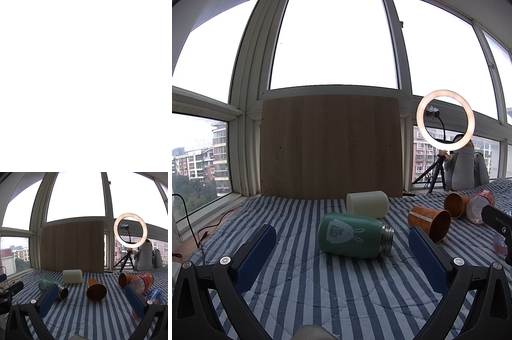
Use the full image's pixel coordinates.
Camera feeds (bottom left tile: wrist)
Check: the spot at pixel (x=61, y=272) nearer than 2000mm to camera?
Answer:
yes
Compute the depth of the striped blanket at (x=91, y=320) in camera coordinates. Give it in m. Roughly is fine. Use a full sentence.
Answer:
The striped blanket at (x=91, y=320) lies at roughly 0.16m from the camera.
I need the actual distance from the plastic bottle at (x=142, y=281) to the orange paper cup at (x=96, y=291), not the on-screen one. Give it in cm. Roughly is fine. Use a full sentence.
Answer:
The direct distance between the plastic bottle at (x=142, y=281) and the orange paper cup at (x=96, y=291) works out to 18cm.
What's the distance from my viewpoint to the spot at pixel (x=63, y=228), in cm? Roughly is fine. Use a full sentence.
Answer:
The range from the camera to the spot at pixel (x=63, y=228) is 62cm.
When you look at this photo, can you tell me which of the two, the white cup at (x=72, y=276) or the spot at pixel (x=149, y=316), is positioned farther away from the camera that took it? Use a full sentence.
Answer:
Between the spot at pixel (x=149, y=316) and the white cup at (x=72, y=276), the one that lies farther from the camera is the white cup at (x=72, y=276).
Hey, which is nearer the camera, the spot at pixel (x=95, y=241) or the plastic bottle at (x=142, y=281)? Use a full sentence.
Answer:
Measured from the camera, the closer of the spot at pixel (x=95, y=241) and the plastic bottle at (x=142, y=281) is the plastic bottle at (x=142, y=281).
